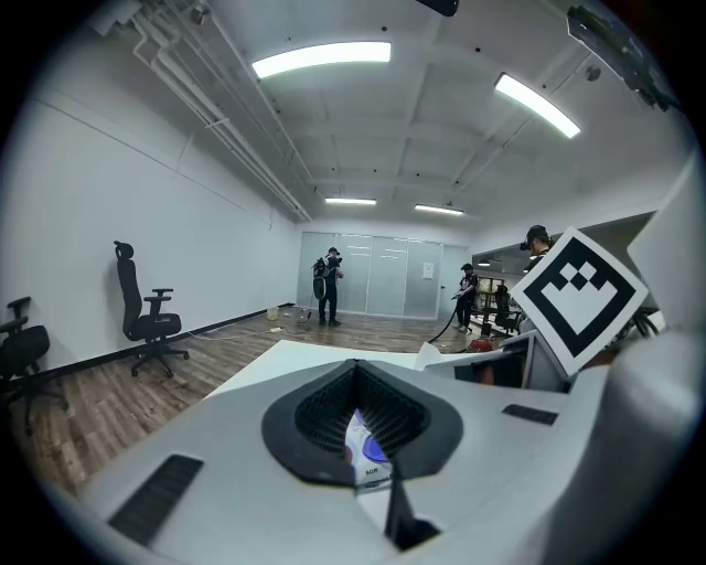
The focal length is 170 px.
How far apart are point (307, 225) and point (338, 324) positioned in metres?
3.17

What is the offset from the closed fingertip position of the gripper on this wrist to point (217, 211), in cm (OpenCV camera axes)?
(-207.8, -112.0, 191.4)

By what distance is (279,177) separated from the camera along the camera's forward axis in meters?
3.13

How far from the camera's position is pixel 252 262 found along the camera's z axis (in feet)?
9.85

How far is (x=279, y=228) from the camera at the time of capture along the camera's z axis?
3.88 m

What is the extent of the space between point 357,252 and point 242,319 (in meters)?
3.31

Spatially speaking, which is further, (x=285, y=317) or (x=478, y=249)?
(x=478, y=249)

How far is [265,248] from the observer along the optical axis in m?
3.40

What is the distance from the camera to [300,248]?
4825 millimetres

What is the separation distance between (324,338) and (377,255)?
289.3 centimetres

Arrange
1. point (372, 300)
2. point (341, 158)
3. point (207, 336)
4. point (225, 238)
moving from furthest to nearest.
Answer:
point (372, 300) > point (341, 158) > point (225, 238) > point (207, 336)

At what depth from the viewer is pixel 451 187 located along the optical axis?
3.43 metres

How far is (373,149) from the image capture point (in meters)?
2.86

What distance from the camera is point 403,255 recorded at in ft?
14.99

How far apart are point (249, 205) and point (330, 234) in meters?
2.42

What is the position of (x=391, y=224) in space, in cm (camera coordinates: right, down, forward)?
(108.5, -163.6, 462.1)

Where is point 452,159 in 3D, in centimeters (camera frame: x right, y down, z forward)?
(203.7, -250.0, 267.3)

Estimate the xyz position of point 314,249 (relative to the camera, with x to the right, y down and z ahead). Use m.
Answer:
(-1.134, -0.916, 4.784)

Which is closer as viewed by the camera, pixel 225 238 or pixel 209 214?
pixel 209 214

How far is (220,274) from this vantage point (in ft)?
7.32

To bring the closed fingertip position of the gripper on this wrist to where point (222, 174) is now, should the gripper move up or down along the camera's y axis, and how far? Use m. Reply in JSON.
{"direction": "up", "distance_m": 1.699}

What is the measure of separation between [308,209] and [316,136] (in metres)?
2.33

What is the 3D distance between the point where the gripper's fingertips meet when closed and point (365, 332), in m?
3.04

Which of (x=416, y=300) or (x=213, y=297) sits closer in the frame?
(x=213, y=297)

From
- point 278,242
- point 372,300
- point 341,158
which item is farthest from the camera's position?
point 372,300

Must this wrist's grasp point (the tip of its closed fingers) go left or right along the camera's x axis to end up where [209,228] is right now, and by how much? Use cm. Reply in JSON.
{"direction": "left", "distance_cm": 211.4}

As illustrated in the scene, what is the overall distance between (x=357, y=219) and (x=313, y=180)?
1.70 m
